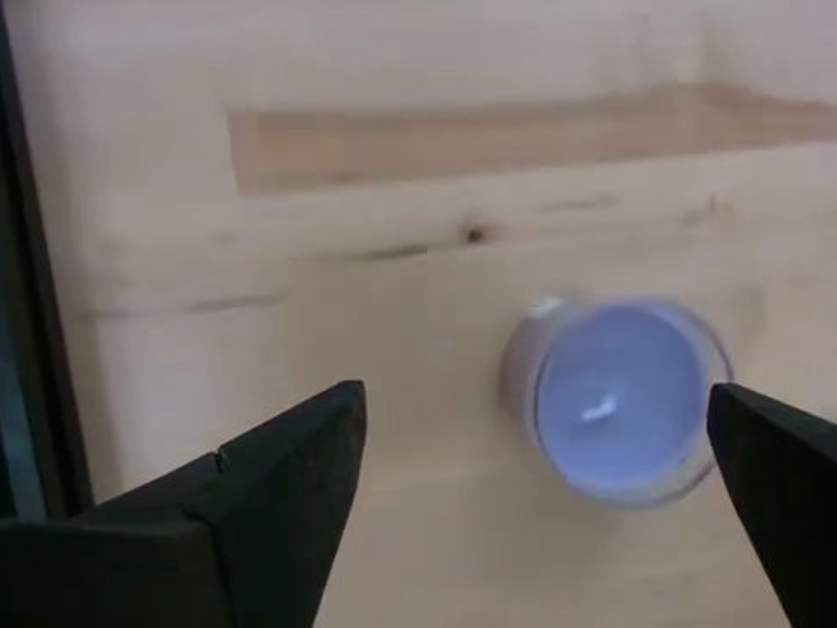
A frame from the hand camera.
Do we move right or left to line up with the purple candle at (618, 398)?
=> right
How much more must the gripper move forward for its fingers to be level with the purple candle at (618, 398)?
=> 2 in
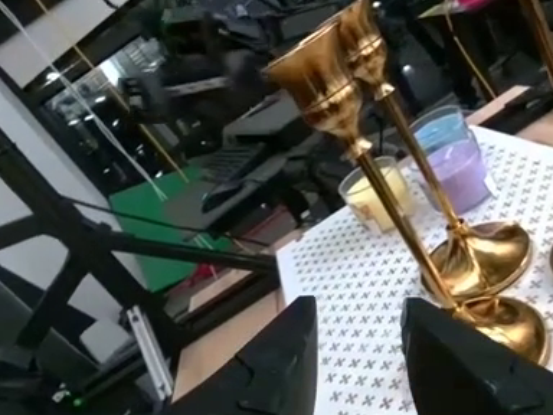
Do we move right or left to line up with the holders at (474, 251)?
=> right
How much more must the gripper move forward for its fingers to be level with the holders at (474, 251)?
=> 6 in
